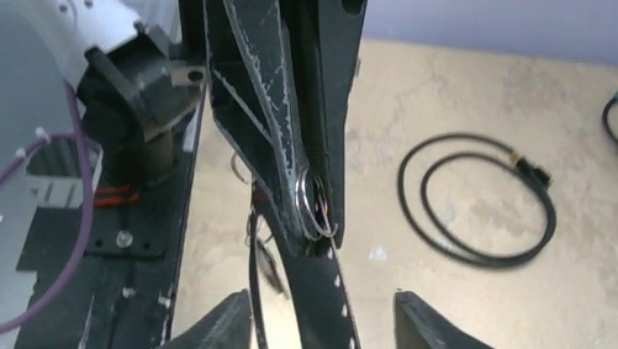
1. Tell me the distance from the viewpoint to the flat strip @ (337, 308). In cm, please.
Roughly 16.1 cm from the viewpoint.
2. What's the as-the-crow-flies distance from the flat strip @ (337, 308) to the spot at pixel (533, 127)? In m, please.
0.566 m or so.
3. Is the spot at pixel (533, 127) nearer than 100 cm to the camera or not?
yes
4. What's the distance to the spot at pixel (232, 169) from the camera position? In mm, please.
Looks like 550 mm.
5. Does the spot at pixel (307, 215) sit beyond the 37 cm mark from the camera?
no
